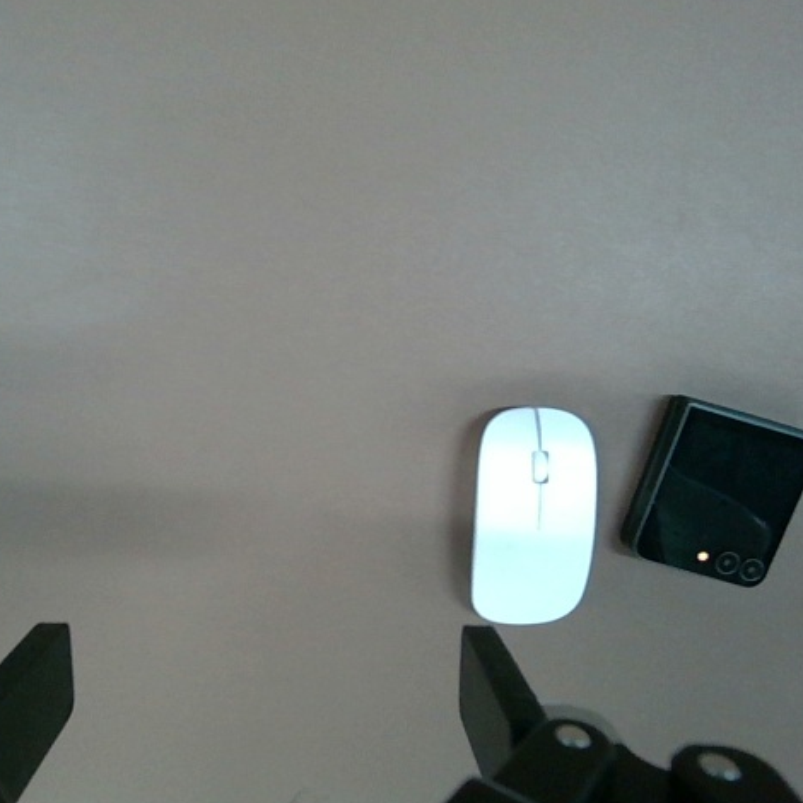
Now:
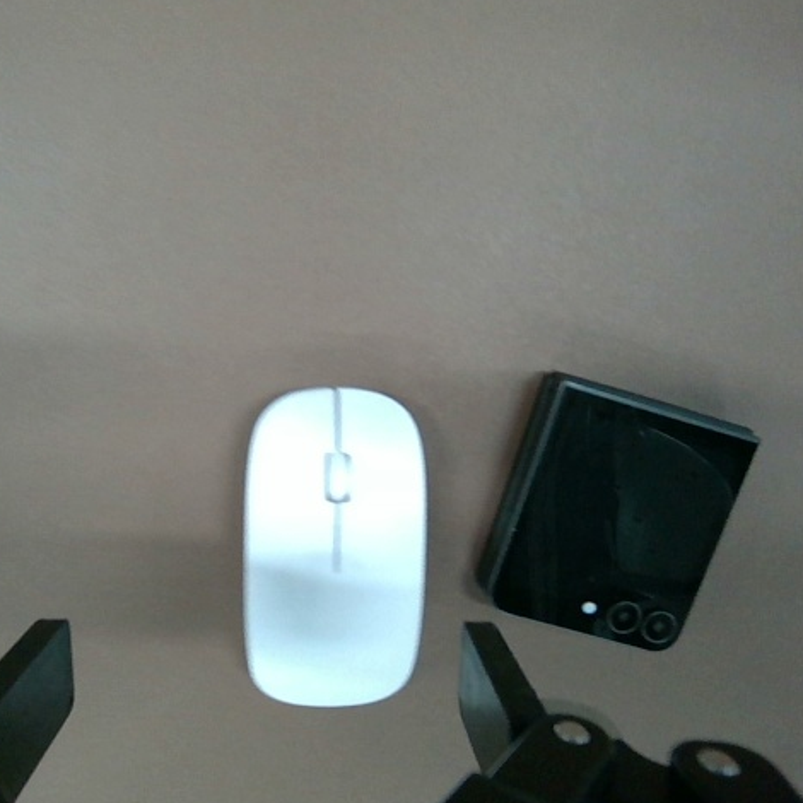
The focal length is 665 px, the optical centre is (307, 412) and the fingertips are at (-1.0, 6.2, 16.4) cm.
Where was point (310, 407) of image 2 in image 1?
[518, 420]
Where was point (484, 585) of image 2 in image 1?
[628, 541]
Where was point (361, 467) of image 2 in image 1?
[555, 460]
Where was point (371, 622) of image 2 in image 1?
[557, 566]
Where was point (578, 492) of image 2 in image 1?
[697, 478]
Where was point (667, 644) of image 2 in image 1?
[757, 582]
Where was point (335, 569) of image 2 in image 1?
[537, 527]
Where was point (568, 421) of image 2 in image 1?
[692, 429]
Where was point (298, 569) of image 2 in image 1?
[512, 528]
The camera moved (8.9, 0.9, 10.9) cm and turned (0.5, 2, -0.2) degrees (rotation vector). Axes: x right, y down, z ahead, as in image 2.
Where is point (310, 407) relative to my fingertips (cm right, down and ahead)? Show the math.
Same point in image 1: (518, 420)
Lens distortion: small
With the camera's turn undone = (518, 420) rotated by (-0.5, -2, 0.2) degrees = (493, 426)
Shift in x = 493 − 310 = 183 px
Pixels from centre = 493 − 307 = 186 px
Depth = (focal length × move right − pixels from centre × move ahead) ÷ shift = (665 × 8.9 − 186 × 10.9) ÷ 183 = (5918.5 − 2027.4) ÷ 183 = 3891.1 ÷ 183 = 21.3 cm
Right of the camera = (x − centre x) × depth ÷ focal length = (310 − 307) × 21.3 ÷ 665 = 0.1 cm
Down from the camera = (y − centre y) × depth ÷ focal length = (407 − 412) × 21.3 ÷ 665 = -0.2 cm
From the fingertips = (right, down, depth) − fingertips = (0.1, -0.2, 21.3) − (-1.0, 6.2, 16.4) = (1.1, -6.4, 4.9) cm
Between the fingers? no
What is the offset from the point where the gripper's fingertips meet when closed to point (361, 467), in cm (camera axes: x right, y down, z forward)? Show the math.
Same point in image 1: (555, 460)
Lens distortion: small
With the camera's turn undone = (555, 460) rotated by (-0.5, -2, 0.2) degrees = (529, 466)
Shift in x = 529 − 361 = 168 px
Pixels from centre = 529 − 307 = 222 px
Depth = (focal length × move right − pixels from centre × move ahead) ÷ shift = (665 × 8.9 − 222 × 10.9) ÷ 168 = (5918.5 − 2419.8) ÷ 168 = 3498.7 ÷ 168 = 20.8 cm
Right of the camera = (x − centre x) × depth ÷ focal length = (361 − 307) × 20.8 ÷ 665 = 1.7 cm
Down from the camera = (y − centre y) × depth ÷ focal length = (467 − 412) × 20.8 ÷ 665 = 1.7 cm
From the fingertips = (right, down, depth) − fingertips = (1.7, 1.7, 20.8) − (-1.0, 6.2, 16.4) = (2.7, -4.5, 4.4) cm
Between the fingers? no
